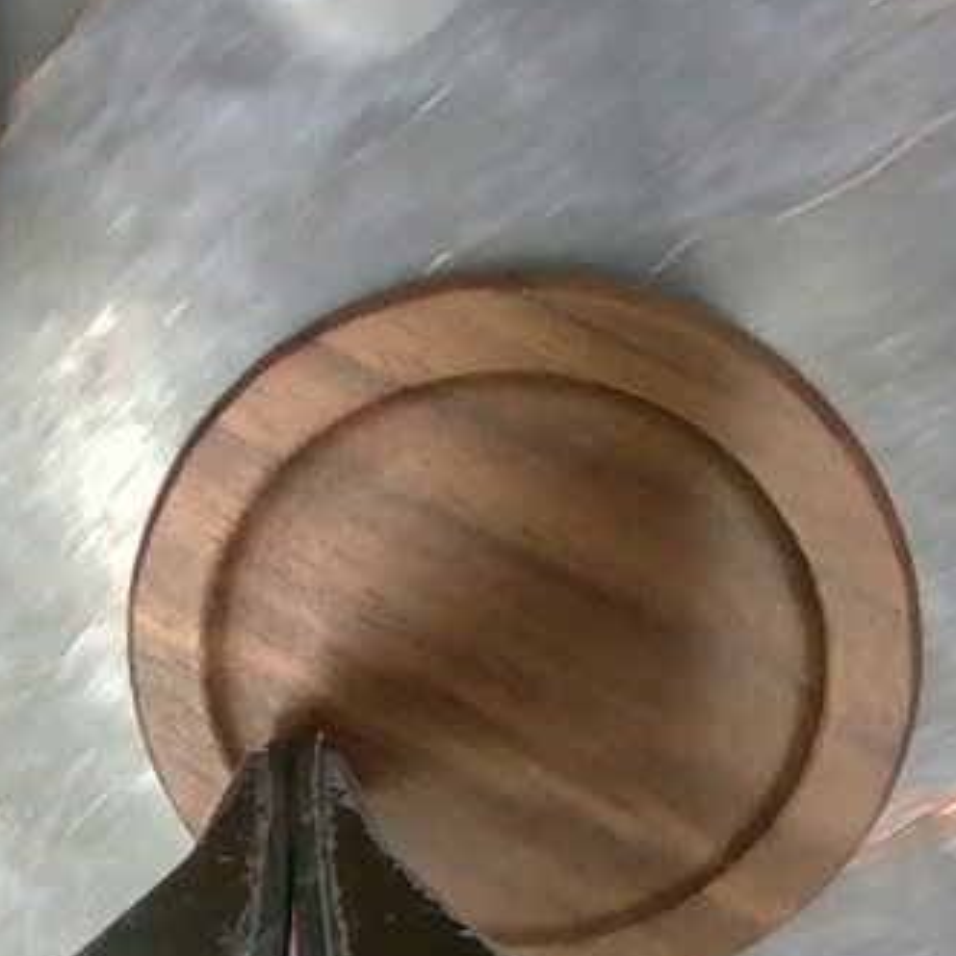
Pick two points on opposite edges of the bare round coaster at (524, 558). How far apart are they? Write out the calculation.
Actual size ≈ 8.5 cm
Opposite edges: (184, 451), (893, 770)
Size in the image = √((893 - 184)² + (770 - 451)²) = 777 px
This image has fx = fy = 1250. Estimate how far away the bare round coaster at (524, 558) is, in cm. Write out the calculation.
Depth = focal length · actual size / size in the image = 1250 · 8.5 / 777 = 13.7 cm
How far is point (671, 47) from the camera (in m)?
0.123
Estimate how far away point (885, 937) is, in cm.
15.1
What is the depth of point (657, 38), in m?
0.123
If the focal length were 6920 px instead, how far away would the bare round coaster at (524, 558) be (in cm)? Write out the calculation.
Depth = focal length · actual size / size in the image = 6920 · 8.5 / 777 = 75.7 cm
